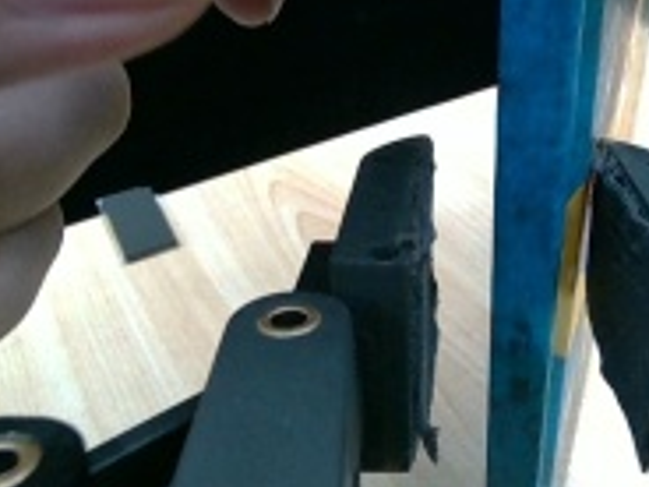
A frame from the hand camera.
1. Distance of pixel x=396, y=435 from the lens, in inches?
3.3
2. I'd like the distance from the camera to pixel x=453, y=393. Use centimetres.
24.2
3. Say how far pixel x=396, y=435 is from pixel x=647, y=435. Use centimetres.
2.7
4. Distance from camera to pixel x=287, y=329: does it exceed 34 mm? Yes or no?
yes
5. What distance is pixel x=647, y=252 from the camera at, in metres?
0.077
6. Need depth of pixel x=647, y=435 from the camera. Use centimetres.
7.8
